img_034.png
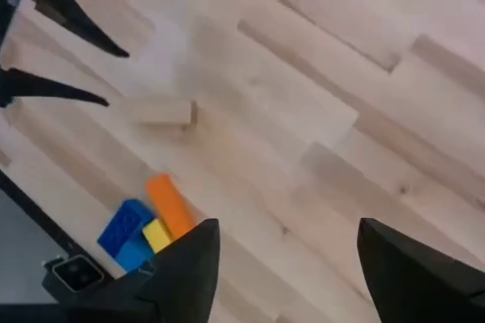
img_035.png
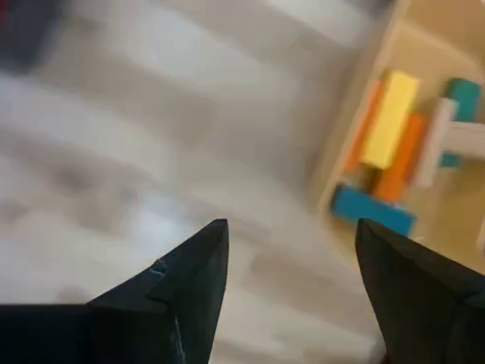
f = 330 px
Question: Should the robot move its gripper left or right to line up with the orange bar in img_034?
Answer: left

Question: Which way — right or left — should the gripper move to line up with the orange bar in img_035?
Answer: right

